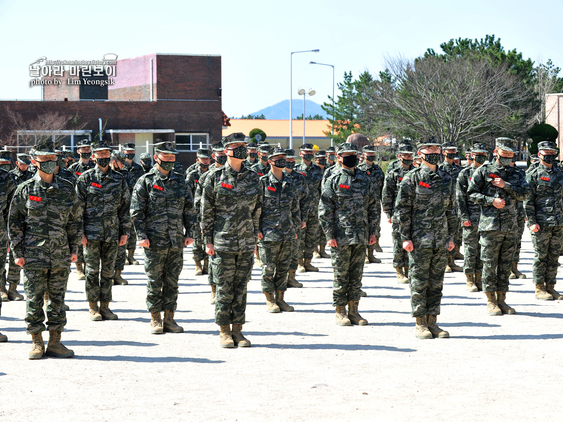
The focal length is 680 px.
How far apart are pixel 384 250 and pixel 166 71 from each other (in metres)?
36.4

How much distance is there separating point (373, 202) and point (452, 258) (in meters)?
5.27

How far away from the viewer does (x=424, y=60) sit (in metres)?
43.4

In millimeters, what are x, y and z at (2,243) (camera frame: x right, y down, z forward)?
(-3541, 417, 8651)

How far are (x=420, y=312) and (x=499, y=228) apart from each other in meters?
2.03

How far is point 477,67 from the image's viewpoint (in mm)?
40903

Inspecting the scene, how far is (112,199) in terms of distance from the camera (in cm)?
1004

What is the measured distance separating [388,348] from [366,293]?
3597 mm

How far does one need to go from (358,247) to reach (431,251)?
43.1 inches

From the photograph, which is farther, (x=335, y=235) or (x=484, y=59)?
(x=484, y=59)

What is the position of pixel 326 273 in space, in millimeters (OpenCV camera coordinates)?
(944, 1321, 14333)

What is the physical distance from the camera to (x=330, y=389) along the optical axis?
658 cm

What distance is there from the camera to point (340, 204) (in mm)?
9326

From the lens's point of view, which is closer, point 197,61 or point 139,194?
point 139,194

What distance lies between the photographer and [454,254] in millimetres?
15098

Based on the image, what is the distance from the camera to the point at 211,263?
865 cm

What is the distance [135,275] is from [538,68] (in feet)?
163

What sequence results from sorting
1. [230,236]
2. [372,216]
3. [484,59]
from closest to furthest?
[230,236] → [372,216] → [484,59]

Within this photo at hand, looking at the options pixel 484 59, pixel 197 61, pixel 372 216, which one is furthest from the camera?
pixel 197 61

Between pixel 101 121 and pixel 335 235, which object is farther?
pixel 101 121

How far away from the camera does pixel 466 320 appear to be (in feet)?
31.7

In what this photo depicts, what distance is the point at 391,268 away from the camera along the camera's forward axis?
14.8 metres

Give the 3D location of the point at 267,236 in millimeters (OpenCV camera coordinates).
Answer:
(-207, 383, 10360)
